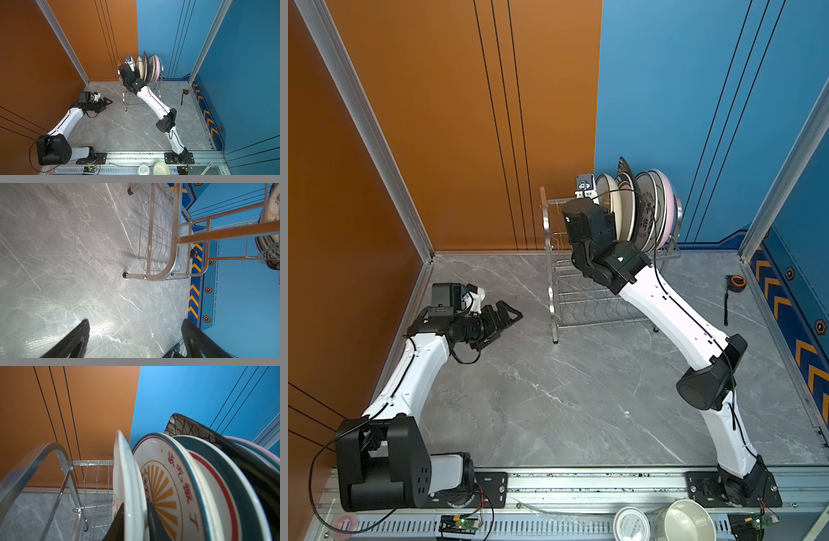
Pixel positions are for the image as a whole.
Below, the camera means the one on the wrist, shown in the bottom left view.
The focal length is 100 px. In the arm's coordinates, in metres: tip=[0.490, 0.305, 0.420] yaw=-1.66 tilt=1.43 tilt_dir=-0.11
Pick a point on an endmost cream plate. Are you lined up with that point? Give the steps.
Endmost cream plate: at (129, 472)
Where the gripper would land if it went straight down: (135, 506)
Offset right in the image ≈ -0.010 m
Offset up in the image ≈ 0.013 m
Image right, in the arm's axes = (cos(yaw), sin(yaw)) = (cos(-1.66), sin(-1.66)) = (-0.089, -0.996)
Image up, in the arm's axes = (-sin(yaw), cos(yaw)) = (0.996, -0.089)
Move = offset right × image right + offset up × image up = -0.010 × (-0.089, -0.996) + 0.013 × (0.996, -0.089) = (0.014, 0.009) m
New position = tip + move = (0.490, 0.305) + (0.014, 0.009) = (0.504, 0.314) m
Distance to move = √(0.014² + 0.009²) = 0.017 m
Lined up (within 0.02 m)? 0.017 < 0.02, so yes
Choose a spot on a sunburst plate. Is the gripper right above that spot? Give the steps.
Sunburst plate: at (163, 487)
Where the gripper would land if it went straight down: (135, 506)
Offset right in the image ≈ 0.034 m
Offset up in the image ≈ 0.024 m
Image right, in the arm's axes = (cos(yaw), sin(yaw)) = (cos(-1.66), sin(-1.66)) = (-0.089, -0.996)
Image up, in the arm's axes = (-sin(yaw), cos(yaw)) = (0.996, -0.089)
Move = offset right × image right + offset up × image up = 0.034 × (-0.089, -0.996) + 0.024 × (0.996, -0.089) = (0.021, -0.036) m
New position = tip + move = (0.490, 0.305) + (0.021, -0.036) = (0.511, 0.269) m
Distance to move = √(0.021² + (-0.036)²) = 0.042 m
Lined up (within 0.02 m)? 0.042 ≥ 0.02, so no
